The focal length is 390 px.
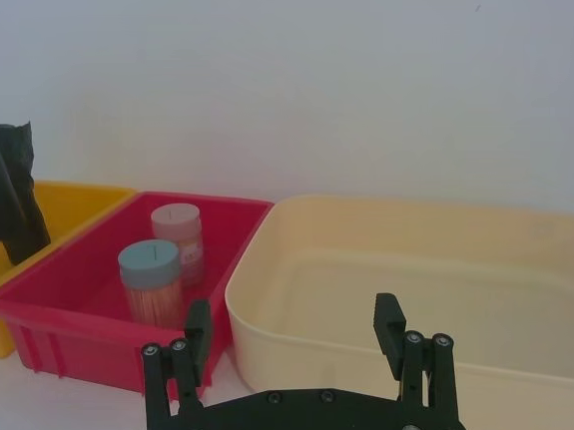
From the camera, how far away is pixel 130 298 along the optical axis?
0.33 metres

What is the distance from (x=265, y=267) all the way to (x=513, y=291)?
0.848ft

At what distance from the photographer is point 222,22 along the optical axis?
467 mm

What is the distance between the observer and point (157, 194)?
500 mm

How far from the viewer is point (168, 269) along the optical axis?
323mm

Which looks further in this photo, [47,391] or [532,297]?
[532,297]

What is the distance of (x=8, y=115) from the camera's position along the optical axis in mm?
601

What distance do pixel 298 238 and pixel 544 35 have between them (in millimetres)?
323

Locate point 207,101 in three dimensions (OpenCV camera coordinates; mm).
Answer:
(-106, -151, 518)

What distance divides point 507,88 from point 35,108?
63.7cm

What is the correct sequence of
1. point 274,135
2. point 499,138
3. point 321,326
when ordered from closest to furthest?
point 321,326
point 499,138
point 274,135

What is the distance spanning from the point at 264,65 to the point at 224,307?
30.6cm

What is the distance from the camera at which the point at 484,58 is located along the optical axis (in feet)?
1.34

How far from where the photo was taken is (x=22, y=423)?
0.28 metres

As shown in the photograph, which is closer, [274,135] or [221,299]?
[221,299]

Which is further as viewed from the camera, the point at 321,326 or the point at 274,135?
the point at 274,135

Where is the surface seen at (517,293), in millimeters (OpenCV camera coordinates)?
(237, 81, 406)

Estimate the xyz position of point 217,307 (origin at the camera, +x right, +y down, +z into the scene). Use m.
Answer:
(-0.054, 0.072, 0.301)

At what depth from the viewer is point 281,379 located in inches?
10.57

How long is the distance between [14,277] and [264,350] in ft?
0.74

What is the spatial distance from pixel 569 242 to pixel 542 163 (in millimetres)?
90

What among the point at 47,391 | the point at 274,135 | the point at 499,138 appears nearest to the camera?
the point at 47,391

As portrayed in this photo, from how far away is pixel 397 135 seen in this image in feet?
1.54
